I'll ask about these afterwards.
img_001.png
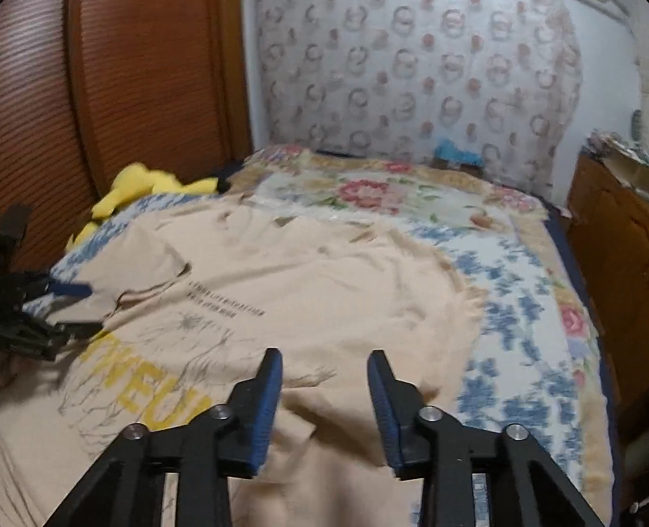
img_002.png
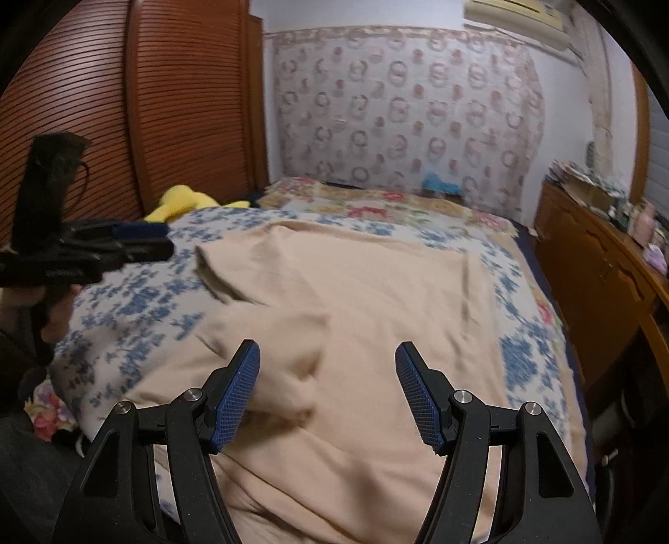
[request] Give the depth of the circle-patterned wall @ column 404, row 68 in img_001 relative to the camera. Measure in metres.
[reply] 1.59
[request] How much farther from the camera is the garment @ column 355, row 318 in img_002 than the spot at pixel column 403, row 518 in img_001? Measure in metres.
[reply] 0.14
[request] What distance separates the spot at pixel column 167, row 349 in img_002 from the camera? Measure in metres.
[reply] 0.22
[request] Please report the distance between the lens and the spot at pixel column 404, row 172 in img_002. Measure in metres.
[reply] 1.92
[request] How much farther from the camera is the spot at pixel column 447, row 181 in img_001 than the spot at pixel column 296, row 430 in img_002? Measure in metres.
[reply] 1.05
